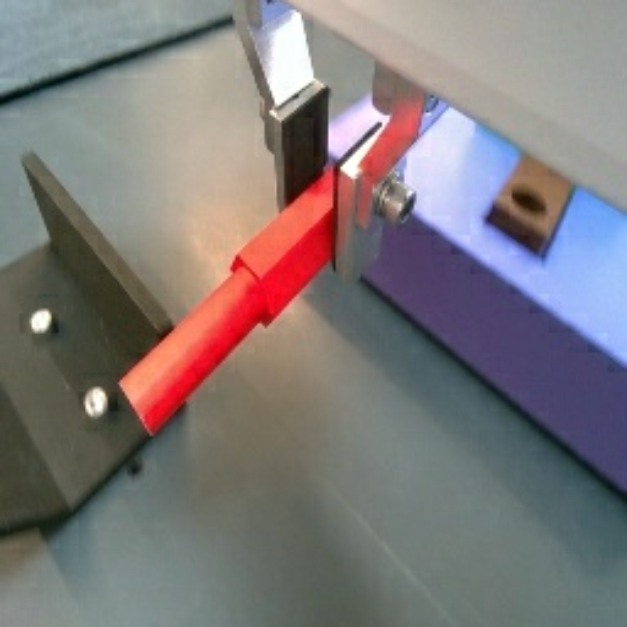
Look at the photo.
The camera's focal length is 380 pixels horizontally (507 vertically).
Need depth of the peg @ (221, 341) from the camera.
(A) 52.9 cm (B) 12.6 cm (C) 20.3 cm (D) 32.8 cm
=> B
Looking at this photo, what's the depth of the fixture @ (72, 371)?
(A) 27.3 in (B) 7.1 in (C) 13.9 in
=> B
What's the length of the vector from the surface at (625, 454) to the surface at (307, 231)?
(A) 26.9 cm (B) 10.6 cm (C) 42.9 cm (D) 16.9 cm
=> D
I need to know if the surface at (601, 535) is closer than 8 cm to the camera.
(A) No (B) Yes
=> A
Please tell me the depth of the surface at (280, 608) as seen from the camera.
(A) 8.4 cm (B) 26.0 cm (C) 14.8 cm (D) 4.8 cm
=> C
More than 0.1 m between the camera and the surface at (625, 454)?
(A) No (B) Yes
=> B
